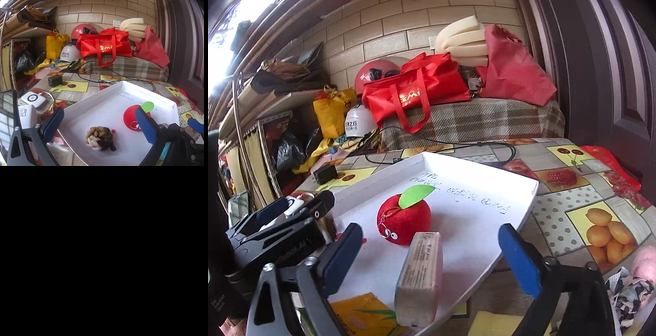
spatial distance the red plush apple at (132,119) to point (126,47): 53.8 centimetres
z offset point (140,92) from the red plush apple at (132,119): 14.8 centimetres
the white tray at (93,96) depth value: 23.3 centimetres
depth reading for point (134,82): 47.3 centimetres
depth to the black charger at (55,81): 33.5 centimetres
